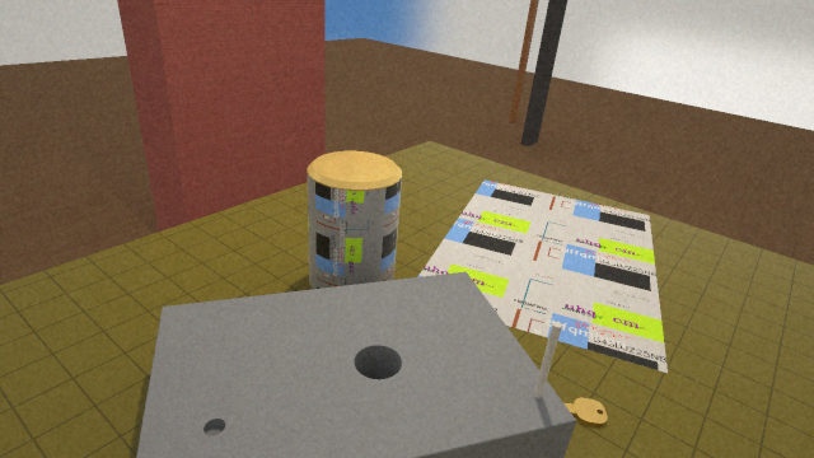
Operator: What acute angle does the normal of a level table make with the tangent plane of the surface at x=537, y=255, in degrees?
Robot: 90 deg
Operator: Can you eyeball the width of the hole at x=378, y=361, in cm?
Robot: 2.8 cm
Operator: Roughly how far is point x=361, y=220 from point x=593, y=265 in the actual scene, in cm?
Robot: 25.8 cm
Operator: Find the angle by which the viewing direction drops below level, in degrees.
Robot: 28 deg
